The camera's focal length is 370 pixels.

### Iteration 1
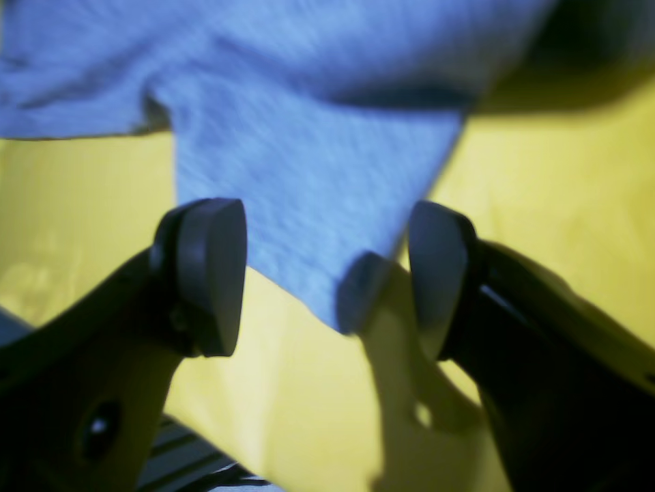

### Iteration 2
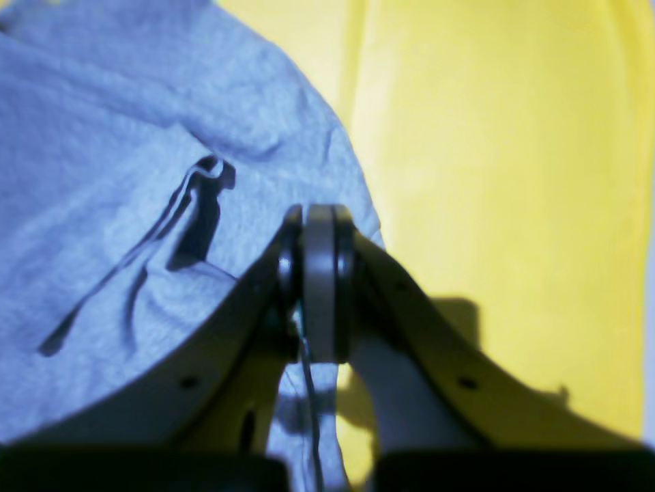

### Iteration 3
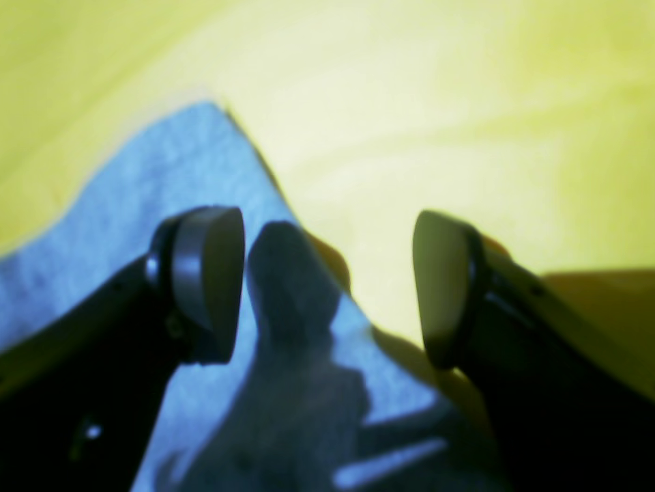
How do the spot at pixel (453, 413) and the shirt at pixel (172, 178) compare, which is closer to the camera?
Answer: Pretty sure it's the spot at pixel (453, 413).
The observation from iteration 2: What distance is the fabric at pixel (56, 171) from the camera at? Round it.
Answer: Approximately 23 cm.
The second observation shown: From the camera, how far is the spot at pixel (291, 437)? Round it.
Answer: 23 cm from the camera.
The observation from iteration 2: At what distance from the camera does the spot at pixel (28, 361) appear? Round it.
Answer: Estimated at 22 cm.
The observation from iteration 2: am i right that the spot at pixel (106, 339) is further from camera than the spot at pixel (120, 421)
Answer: Yes
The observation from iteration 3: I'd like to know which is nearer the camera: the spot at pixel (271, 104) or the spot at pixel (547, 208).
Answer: I'd say the spot at pixel (547, 208).
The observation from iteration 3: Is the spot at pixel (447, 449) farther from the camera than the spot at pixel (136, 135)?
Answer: No
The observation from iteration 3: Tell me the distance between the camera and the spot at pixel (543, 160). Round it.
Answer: 11 cm or so.
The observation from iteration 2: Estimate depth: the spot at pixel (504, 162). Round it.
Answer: It's about 26 cm away.
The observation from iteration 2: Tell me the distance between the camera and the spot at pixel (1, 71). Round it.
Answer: 22 cm from the camera.
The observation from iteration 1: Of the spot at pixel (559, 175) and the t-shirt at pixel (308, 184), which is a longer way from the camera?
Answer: The t-shirt at pixel (308, 184), it's more distant.
